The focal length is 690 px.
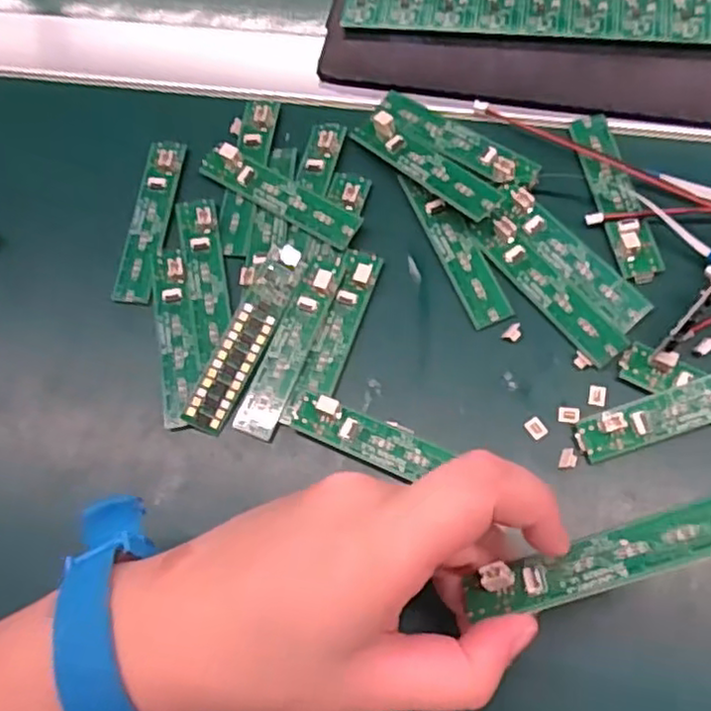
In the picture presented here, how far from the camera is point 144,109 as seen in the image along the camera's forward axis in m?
0.34

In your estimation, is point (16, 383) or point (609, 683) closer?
point (609, 683)

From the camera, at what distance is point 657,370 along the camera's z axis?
0.27 metres

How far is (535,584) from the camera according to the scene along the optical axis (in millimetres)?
203

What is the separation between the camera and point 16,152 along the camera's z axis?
337mm

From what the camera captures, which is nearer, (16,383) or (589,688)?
(589,688)

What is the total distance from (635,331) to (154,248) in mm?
213

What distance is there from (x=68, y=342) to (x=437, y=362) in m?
0.16

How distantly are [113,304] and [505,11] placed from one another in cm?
23.2

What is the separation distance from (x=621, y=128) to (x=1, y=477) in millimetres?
313

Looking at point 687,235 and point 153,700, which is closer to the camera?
point 153,700

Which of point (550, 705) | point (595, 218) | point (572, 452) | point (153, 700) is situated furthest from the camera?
point (595, 218)

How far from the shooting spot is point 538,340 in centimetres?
28.5

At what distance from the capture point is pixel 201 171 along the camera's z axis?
326 mm

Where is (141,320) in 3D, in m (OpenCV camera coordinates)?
(-0.095, -0.015, 0.308)

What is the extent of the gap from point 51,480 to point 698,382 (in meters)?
0.26

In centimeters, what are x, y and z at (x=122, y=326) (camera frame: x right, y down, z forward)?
(-10.3, -1.3, 30.8)

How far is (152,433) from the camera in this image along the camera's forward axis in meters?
0.29

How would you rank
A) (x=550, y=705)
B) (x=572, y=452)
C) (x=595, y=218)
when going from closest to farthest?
(x=550, y=705), (x=572, y=452), (x=595, y=218)

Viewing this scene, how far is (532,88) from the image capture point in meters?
0.33

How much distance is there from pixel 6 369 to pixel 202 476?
103mm

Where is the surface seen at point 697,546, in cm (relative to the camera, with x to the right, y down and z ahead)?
(9.6, 5.3, 18.8)

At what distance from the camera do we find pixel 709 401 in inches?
10.37
